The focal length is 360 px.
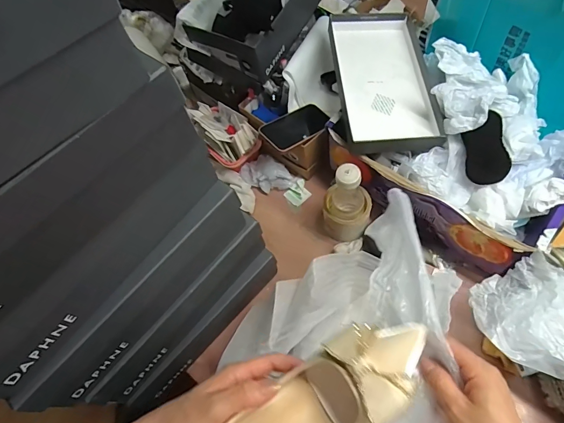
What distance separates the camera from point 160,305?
47.7 centimetres

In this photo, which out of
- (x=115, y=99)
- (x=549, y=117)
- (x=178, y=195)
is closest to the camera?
(x=115, y=99)

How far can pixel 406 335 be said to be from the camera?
1.027 feet

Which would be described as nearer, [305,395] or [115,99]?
[115,99]

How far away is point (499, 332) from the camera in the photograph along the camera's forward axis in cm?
49.3

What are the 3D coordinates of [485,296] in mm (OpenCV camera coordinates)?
(313, 129, 535)

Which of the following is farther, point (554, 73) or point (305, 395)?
point (554, 73)

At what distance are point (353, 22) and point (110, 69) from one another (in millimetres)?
597

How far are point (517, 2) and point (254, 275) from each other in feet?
1.982

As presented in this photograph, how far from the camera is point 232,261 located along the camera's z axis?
1.803 feet

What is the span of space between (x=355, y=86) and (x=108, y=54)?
500 mm

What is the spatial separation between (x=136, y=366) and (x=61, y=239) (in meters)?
0.270

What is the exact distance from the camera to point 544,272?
0.510 metres

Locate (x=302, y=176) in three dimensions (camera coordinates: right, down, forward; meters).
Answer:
(0.048, -0.077, 0.790)

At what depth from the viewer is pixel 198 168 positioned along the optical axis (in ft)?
1.383

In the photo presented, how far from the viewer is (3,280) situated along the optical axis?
0.291 meters

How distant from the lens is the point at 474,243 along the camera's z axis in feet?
1.957

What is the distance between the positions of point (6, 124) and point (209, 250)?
0.970 ft

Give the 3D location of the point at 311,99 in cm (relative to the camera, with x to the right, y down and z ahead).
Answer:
(6.5, -23.4, 75.2)

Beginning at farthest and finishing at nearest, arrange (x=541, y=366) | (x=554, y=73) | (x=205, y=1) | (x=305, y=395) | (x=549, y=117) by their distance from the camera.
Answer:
1. (x=205, y=1)
2. (x=549, y=117)
3. (x=554, y=73)
4. (x=541, y=366)
5. (x=305, y=395)

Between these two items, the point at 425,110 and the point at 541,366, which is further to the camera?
the point at 425,110

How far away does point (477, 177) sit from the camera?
22.50 inches

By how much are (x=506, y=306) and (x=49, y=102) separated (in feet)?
1.938
